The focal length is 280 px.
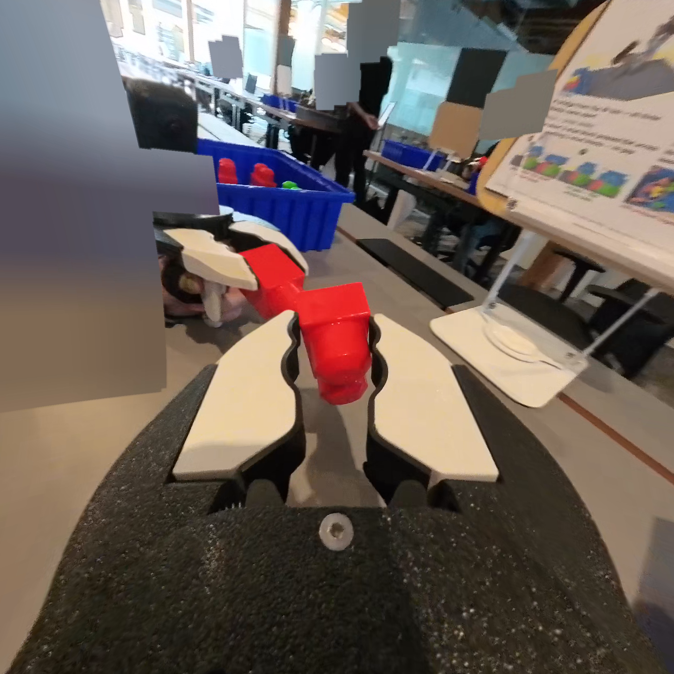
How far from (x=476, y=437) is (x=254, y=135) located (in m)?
5.456

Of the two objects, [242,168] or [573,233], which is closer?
[573,233]

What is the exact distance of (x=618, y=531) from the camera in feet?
0.761

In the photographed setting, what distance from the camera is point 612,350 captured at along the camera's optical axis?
44.15 inches

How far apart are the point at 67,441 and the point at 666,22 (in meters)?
0.630

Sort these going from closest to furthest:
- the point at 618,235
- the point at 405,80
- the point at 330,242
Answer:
1. the point at 618,235
2. the point at 330,242
3. the point at 405,80

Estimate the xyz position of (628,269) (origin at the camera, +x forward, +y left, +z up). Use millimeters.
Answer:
(288, -297, 69)

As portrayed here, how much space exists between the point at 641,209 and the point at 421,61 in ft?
17.220

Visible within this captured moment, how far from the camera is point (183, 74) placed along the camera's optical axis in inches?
169.55

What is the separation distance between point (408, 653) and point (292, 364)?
7.8 cm

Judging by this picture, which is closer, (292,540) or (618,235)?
(292,540)

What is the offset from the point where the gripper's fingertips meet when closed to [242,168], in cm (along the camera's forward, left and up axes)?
(44.1, 19.4, 33.8)

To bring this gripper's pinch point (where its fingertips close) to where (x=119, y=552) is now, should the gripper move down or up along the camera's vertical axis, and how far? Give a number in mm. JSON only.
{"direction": "down", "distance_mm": 47}

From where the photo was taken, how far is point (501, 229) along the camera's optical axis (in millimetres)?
1967

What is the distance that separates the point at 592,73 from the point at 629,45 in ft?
0.100

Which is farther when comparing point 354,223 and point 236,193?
point 354,223

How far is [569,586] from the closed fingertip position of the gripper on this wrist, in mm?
116

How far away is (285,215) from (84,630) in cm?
45.2

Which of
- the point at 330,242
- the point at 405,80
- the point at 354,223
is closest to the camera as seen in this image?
the point at 330,242

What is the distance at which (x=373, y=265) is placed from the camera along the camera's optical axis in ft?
1.720

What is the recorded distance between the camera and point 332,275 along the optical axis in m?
0.456

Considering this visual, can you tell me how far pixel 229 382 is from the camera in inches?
3.37

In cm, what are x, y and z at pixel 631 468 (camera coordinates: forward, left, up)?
(28.9, -30.1, -13.4)

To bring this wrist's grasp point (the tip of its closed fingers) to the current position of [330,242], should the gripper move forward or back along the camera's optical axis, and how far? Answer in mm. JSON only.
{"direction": "forward", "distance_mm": 377}

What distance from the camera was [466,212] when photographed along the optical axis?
5.408 feet

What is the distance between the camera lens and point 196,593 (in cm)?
4.2

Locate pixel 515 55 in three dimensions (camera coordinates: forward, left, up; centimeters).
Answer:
(313.1, -198.0, 311.1)
